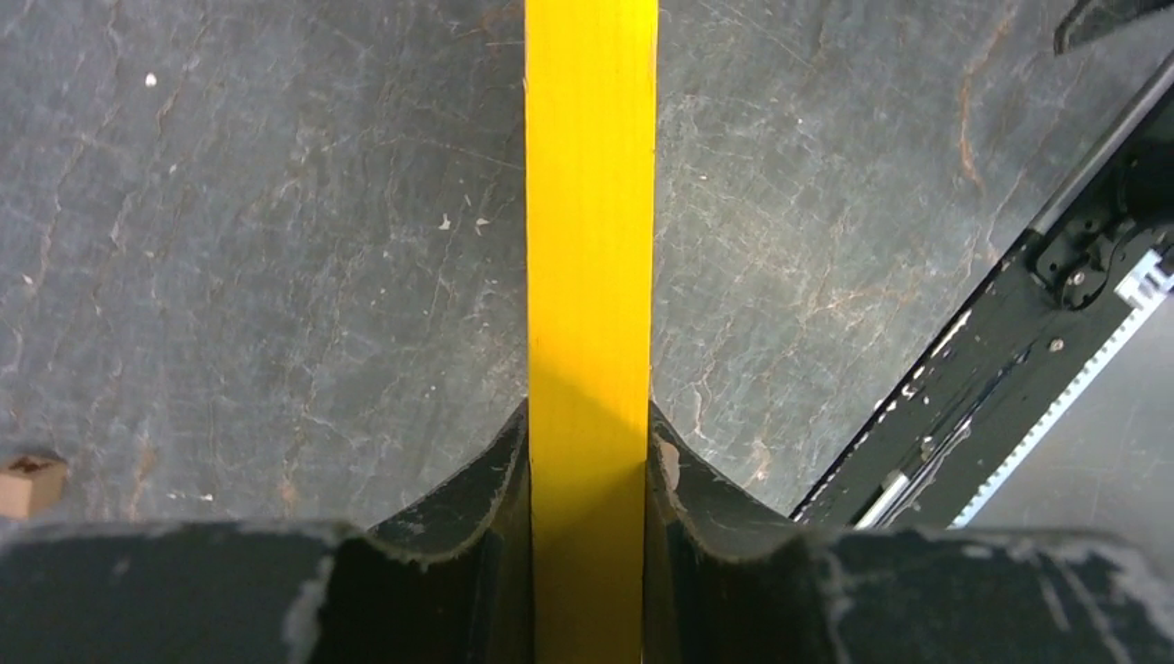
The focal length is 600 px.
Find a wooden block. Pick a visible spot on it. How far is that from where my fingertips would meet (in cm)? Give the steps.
Where the fingertips would meet: at (588, 408), depth: about 14.9 cm
Wooden block: at (31, 473), depth: about 40.0 cm
Forward = object depth - fingertip depth = 40.0 - 14.9 = 25.1 cm
Right of the fingertips: about -37.9 cm
Down from the fingertips: about 7.6 cm
Straight-line distance = sqrt(forward^2 + right^2 + down^2) = sqrt(25.1^2 + (-37.9)^2 + 7.6^2) = 46.1 cm
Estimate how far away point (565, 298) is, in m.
0.102
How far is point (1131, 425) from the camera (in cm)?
49.7
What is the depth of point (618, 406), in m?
0.106
